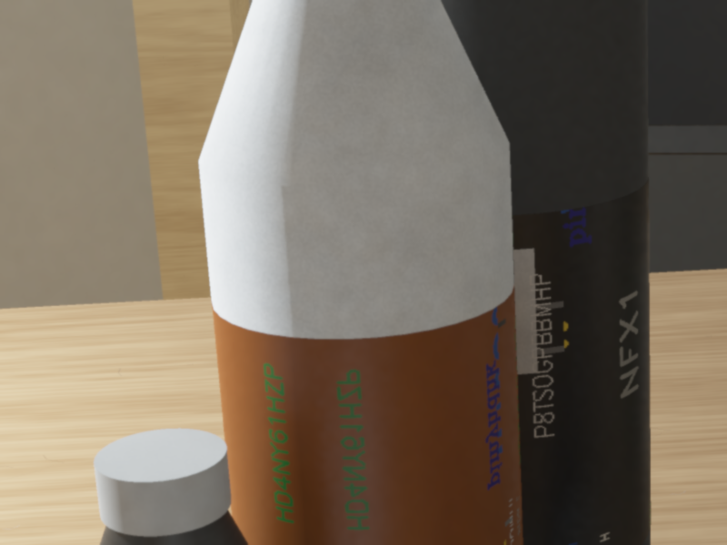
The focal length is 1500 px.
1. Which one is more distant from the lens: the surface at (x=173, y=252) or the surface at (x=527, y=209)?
surface at (x=173, y=252)
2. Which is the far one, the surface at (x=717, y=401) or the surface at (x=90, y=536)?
surface at (x=717, y=401)
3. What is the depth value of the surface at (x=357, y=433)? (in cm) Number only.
35.0
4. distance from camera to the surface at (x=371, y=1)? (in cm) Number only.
33.9
